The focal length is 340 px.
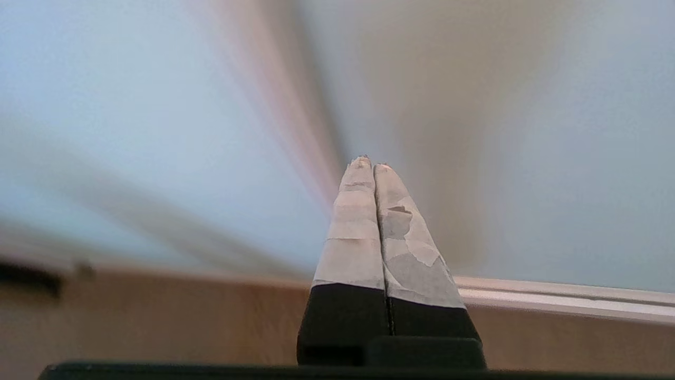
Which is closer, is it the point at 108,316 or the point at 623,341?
the point at 623,341

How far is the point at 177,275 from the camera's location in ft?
3.32

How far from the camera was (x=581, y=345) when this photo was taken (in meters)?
0.78

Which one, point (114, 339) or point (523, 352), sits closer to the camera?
point (523, 352)

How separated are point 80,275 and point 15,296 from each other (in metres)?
0.18

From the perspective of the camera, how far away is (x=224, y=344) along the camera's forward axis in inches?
35.69

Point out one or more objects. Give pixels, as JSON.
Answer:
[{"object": "frosted glass", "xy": [132, 105]}]

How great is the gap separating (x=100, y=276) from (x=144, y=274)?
150 mm

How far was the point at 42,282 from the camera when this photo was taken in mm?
1055

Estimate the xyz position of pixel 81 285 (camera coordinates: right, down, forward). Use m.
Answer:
(-0.804, 0.296, 1.044)

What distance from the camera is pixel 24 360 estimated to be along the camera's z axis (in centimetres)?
96.6

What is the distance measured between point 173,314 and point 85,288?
0.33 m

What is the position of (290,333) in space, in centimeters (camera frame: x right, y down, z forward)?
(-12.8, 37.9, 89.2)

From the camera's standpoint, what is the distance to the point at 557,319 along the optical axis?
2.642 feet

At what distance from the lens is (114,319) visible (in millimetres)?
982

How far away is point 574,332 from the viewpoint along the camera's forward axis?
2.596ft

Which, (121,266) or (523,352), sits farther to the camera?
(121,266)

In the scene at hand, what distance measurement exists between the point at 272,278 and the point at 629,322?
2.842ft
